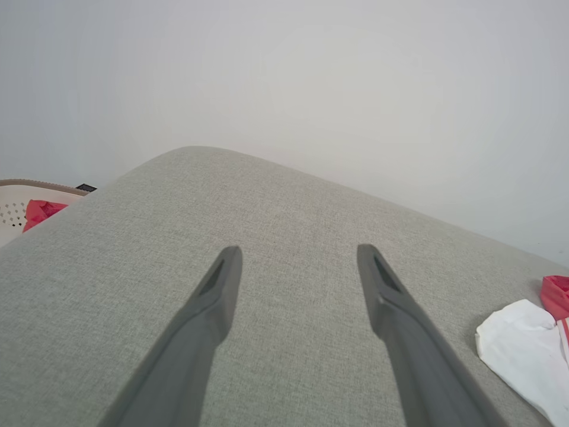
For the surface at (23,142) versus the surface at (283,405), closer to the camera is the surface at (283,405).
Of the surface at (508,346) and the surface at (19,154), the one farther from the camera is the surface at (19,154).
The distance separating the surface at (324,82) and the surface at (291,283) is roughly 18.5 inches.
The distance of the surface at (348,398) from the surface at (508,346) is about 6.4 inches.
